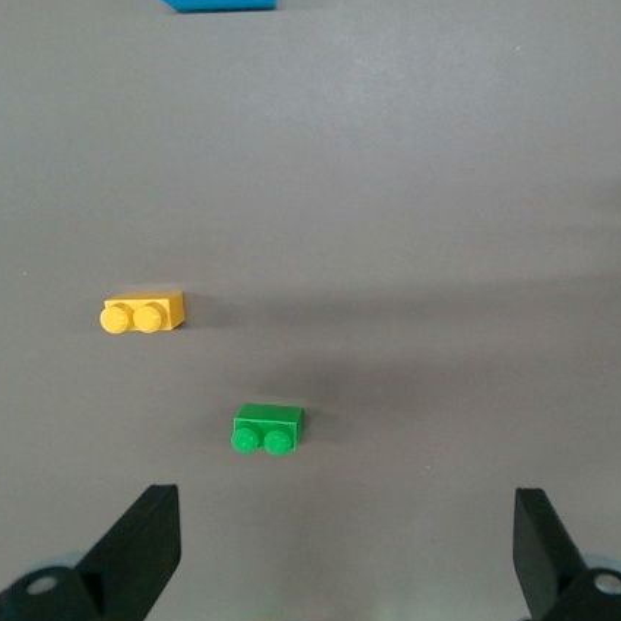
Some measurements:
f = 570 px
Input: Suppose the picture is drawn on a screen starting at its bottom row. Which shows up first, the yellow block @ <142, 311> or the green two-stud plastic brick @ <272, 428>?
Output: the green two-stud plastic brick
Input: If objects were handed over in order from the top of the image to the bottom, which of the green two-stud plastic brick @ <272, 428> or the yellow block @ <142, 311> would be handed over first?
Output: the yellow block
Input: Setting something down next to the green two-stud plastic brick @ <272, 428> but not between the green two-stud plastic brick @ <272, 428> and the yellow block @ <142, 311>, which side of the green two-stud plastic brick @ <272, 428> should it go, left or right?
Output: right
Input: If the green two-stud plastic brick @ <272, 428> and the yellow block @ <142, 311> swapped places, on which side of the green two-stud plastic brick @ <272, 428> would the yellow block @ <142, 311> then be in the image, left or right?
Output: right
